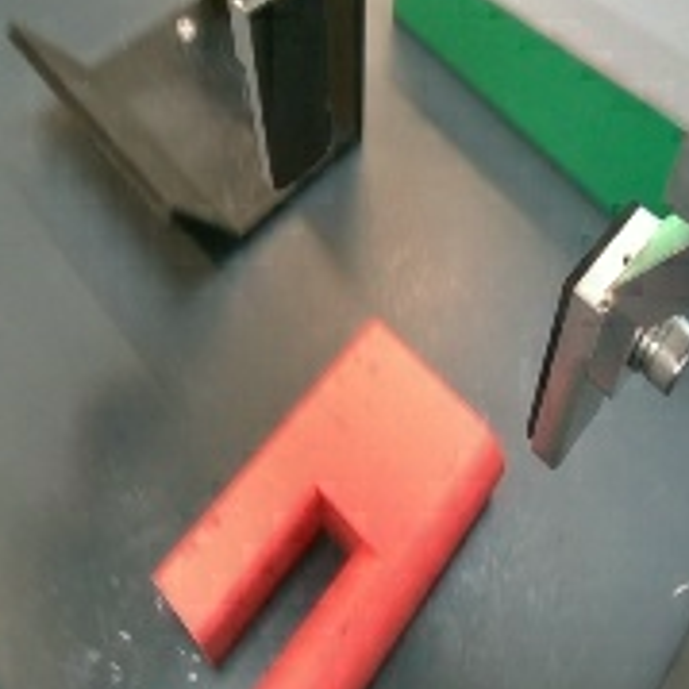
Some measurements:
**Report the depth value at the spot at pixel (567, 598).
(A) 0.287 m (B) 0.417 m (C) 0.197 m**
(C) 0.197 m

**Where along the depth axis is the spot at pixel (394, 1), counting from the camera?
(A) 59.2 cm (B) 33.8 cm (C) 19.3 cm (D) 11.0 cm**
(B) 33.8 cm

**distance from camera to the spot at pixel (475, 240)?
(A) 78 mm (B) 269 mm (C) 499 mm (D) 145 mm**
(B) 269 mm

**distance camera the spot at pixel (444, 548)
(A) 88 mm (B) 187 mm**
(B) 187 mm

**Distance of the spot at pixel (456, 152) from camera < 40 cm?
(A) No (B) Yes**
(B) Yes

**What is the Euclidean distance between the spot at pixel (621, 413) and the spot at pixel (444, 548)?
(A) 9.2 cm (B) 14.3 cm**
(A) 9.2 cm

